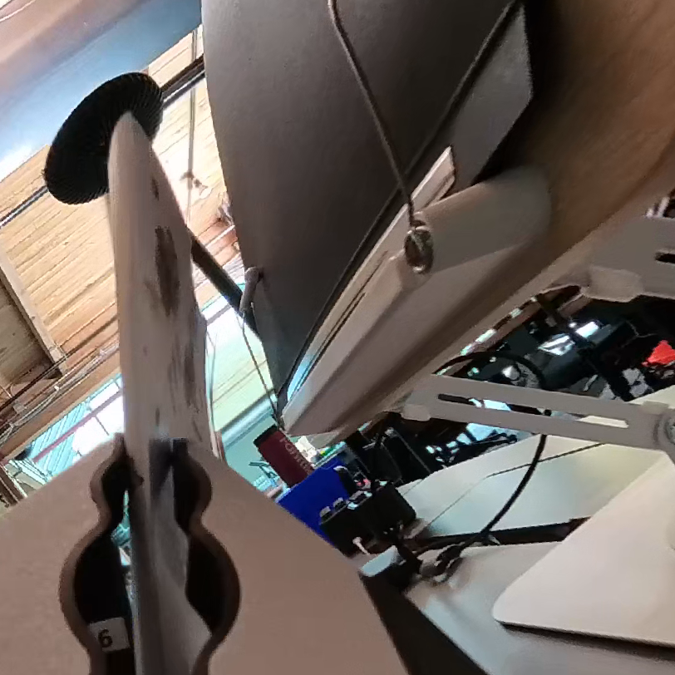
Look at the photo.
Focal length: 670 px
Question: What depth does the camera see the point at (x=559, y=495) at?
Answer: 473 millimetres

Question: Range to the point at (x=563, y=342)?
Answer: 3280 millimetres

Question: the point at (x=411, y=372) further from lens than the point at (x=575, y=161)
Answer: yes

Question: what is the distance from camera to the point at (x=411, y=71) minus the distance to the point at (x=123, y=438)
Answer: 68 millimetres

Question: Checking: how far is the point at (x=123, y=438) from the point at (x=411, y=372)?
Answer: 137 millimetres

